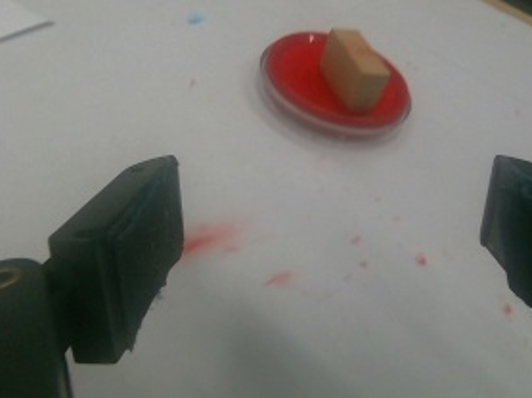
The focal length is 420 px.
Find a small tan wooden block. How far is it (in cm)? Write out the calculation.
Position in the image: (354, 69)
Edge pixels: (331, 86), (373, 52)
Size in pixels = √((373 - 331)² + (86 - 52)²) = 54 px
Physical size ≈ 2.4 cm
Distance from the camera = focal length · physical size / size in pixels = 420 · 2.4 / 54 = 18.7 cm
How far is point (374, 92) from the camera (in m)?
0.185
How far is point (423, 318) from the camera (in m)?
0.150
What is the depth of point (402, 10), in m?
0.328
